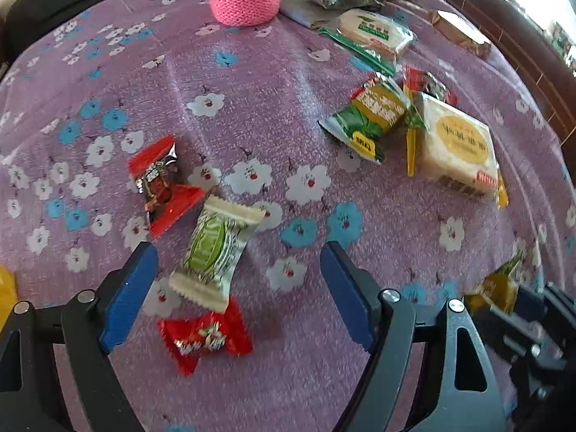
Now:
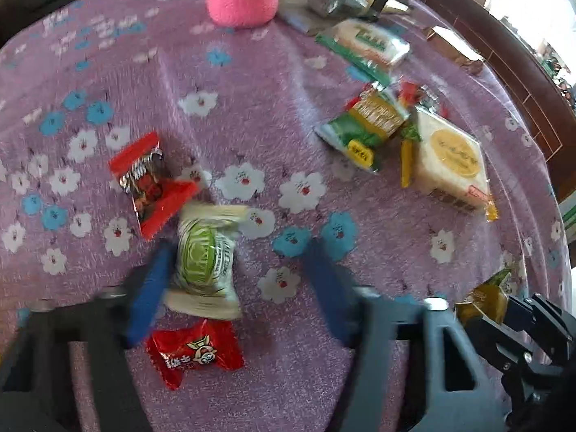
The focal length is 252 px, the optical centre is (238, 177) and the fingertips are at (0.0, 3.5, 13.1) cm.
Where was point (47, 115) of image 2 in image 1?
[65, 124]
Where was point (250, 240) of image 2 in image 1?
[258, 232]
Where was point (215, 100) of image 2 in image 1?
[222, 101]
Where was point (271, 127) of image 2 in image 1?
[277, 123]
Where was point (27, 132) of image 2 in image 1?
[46, 142]
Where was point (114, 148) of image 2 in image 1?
[130, 151]
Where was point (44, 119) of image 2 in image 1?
[62, 128]
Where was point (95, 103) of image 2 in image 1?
[109, 110]
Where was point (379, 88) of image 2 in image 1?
[383, 77]
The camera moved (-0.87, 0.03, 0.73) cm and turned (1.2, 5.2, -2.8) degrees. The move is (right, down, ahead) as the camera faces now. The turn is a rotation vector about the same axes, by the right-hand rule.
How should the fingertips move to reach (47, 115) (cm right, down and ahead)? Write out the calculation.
Match in image 1: (65, 124)
Lens distortion: too large to triangulate
Depth ≈ 14.7 cm
Right of the camera ≈ -14.5 cm
Down from the camera ≈ -4.7 cm
From the fingertips = (right, down, depth) - fingertips = (-14.5, -4.7, 14.7) - (0.0, 3.5, 13.1) = (-14.5, -8.2, 1.6) cm
Between the fingers? no
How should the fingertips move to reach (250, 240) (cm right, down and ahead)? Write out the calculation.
Match in image 1: (258, 232)
Lens distortion: small
Without the rotation = (258, 232) rotated by (-1.2, -5.2, 2.8) degrees = (232, 238)
Disparity in x = 232 - 250 = -18 px
Pixels from centre = 232 - 238 = -6 px
Depth = (focal length × move right - pixels from centre × move ahead) / disparity = (252 × (-0.87) - (-6) × 0.73) / (-18) = (-219.24 - (-4.38)) / (-18) = -214.86 / (-18) = 11.9 cm
Right of the camera = (x - centre x) × depth / focal length = (250 - 238) × 11.9 / 252 = 0.6 cm
Down from the camera = (y - centre y) × depth / focal length = (240 - 177) × 11.9 / 252 = 3.0 cm
From the fingertips = (right, down, depth) - fingertips = (0.6, 3.0, 11.9) - (0.0, 3.5, 13.1) = (0.6, -0.5, -1.2) cm
Between the fingers? yes
